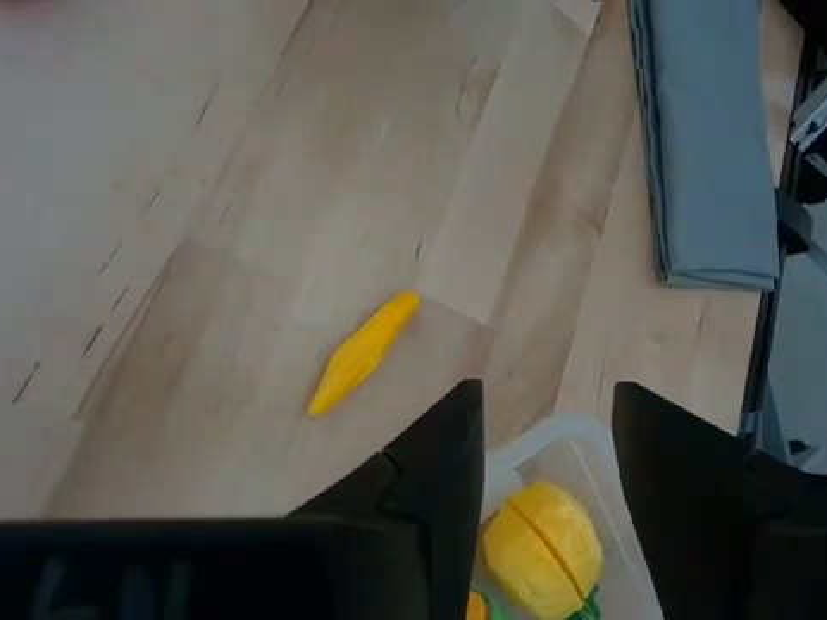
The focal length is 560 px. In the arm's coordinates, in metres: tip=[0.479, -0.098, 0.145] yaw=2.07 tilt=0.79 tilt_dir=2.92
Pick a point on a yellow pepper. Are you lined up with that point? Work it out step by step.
Yellow pepper: at (359, 355)
Spot straight below the gripper: (329, 425)
Gap right in the picture ≈ 0.007 m
Gap up in the picture ≈ 0.027 m
Picture right, in the arm's axes = (cos(yaw), sin(yaw)) = (cos(2.07), sin(2.07)) = (-0.479, 0.878)
Picture up, in the arm's axes = (-sin(yaw), cos(yaw)) = (-0.878, -0.479)
Move = gap right · picture right + gap up · picture up = 0.007 · (-0.479, 0.878) + 0.027 · (-0.878, -0.479) = (-0.027, -0.007) m
Goal = tip + move = (0.479, -0.098) + (-0.027, -0.007) = (0.452, -0.105) m
Distance to move = √((-0.027)² + (-0.007)²) = 0.028 m
Lined up (within 0.02 m)? 0.028 ≥ 0.02, so no
